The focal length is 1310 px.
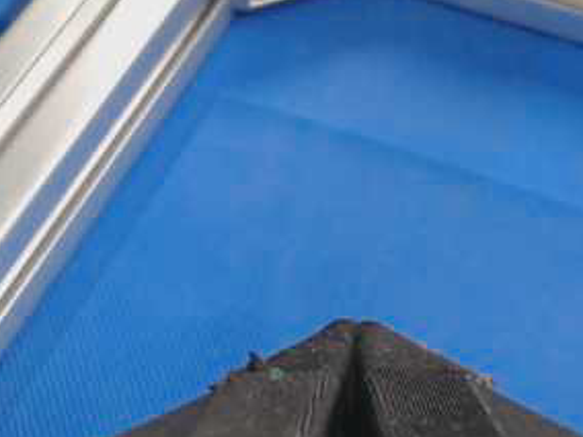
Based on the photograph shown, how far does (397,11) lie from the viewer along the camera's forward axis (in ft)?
1.059

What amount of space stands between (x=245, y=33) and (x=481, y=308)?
0.315ft

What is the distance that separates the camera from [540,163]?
11.42 inches

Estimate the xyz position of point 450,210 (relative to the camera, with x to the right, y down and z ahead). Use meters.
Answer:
(0.034, -0.002, 0.280)

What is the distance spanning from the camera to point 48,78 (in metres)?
0.276

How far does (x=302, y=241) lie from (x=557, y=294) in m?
0.054

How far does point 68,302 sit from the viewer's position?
26.2cm

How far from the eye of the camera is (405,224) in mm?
277

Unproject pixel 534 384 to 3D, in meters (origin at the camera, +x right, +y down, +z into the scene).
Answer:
(0.047, 0.032, 0.251)

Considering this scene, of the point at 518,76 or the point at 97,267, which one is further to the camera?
the point at 518,76

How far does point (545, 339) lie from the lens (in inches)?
10.15

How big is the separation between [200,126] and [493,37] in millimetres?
76

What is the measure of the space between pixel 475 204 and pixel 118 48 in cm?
8.3

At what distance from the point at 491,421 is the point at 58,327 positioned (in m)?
0.166

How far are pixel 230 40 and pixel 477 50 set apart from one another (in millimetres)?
59

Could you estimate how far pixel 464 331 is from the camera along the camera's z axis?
25.9cm

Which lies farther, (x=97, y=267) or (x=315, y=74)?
(x=315, y=74)

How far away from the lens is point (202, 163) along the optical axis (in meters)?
0.288

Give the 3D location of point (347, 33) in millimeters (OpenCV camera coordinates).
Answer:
(14, -44, 317)

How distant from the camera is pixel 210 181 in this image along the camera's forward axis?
0.284 meters
